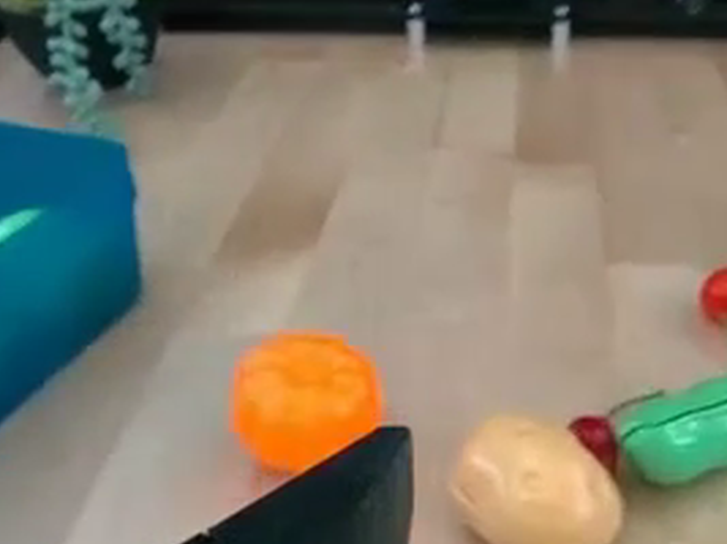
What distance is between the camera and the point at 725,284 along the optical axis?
1.164ft

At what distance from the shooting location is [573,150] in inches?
19.95

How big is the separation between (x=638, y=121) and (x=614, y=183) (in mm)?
84

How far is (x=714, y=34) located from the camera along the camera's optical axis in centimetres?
63.5

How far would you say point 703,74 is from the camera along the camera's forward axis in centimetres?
58.5

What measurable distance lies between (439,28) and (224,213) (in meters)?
0.27

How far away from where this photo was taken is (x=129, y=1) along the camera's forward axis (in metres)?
0.59

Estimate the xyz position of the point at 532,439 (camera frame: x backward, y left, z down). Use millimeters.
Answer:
(-272, -53, 53)

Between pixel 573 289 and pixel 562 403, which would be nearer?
pixel 562 403

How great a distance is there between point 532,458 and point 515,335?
10.9 cm

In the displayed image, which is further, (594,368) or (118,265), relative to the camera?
(118,265)

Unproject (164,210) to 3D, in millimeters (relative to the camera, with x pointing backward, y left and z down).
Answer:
(-486, 100, -31)

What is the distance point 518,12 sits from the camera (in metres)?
0.65

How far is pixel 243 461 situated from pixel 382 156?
239 mm

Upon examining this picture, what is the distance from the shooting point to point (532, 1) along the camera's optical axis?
650 millimetres

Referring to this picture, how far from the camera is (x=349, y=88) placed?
604mm

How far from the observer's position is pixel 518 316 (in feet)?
1.25

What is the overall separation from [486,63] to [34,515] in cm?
42.8

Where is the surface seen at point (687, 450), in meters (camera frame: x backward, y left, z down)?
(-0.276, -0.107, 0.059)

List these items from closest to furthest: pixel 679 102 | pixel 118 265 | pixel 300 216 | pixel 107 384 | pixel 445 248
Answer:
pixel 107 384 < pixel 118 265 < pixel 445 248 < pixel 300 216 < pixel 679 102

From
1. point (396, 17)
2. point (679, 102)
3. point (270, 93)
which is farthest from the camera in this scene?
point (396, 17)

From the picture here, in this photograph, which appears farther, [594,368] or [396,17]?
[396,17]

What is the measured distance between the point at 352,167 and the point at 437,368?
182 mm
